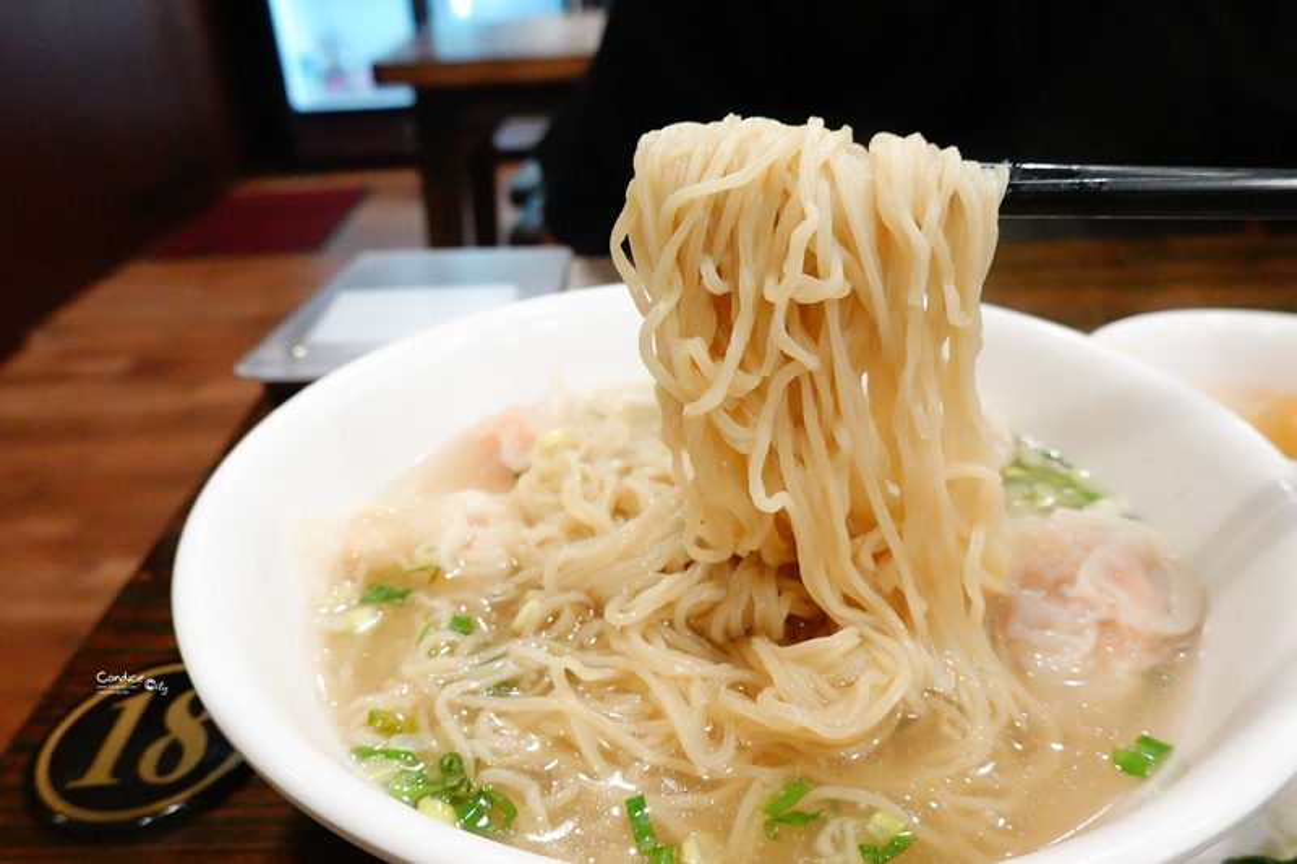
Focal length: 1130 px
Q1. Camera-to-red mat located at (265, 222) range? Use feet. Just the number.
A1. 10.3

